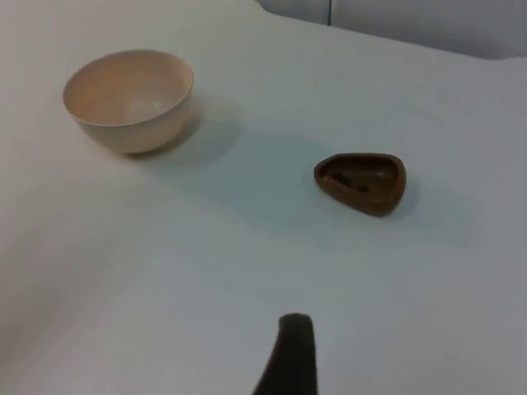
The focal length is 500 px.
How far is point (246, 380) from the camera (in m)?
0.399
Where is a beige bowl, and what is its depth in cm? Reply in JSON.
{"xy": [127, 98], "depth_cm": 62.7}
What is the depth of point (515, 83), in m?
0.647
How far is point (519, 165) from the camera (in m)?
0.547
